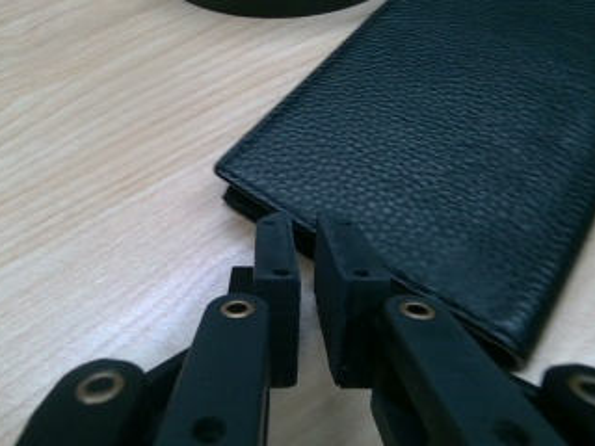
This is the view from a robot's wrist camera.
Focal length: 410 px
Going straight from the point at [350, 348] to the black wallet at [465, 138] covers 3.1 inches.
Checking the black wallet at [465, 138] against the point at [231, 93], the farther from the camera turns out to be the point at [231, 93].
From the viewpoint of this photo, the point at [482, 170] is 4.5 inches away.
The camera is separated from the point at [175, 45] by 7.0 inches.
In this image, the depth of the point at [545, 240] is roughly 4.7 inches.
Of the two, the point at [506, 131] and the point at [298, 426], the farther is the point at [506, 131].
As far as I can tell, the point at [350, 348] is 3.1 inches from the camera.
